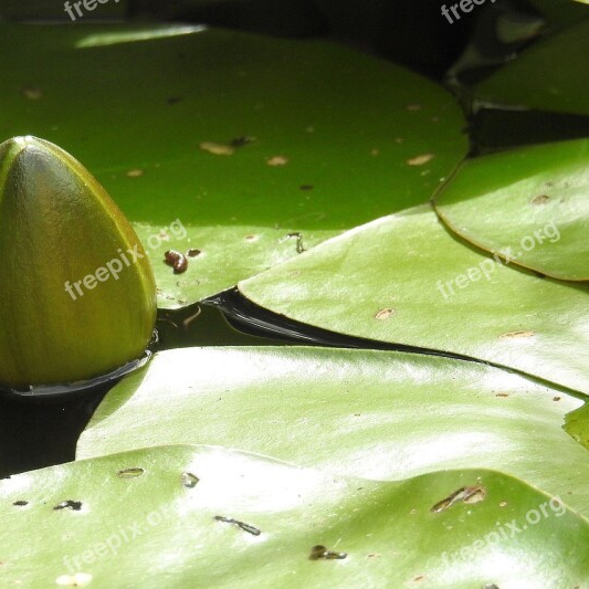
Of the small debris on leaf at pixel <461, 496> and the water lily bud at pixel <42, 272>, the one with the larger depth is the water lily bud.
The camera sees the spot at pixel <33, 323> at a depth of 328 millimetres.
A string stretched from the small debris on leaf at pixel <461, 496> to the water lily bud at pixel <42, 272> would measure 106 millimetres.
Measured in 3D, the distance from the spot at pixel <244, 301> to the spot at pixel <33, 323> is 60 millimetres.
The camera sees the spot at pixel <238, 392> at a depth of 327 millimetres.
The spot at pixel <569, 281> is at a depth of 349 millimetres.
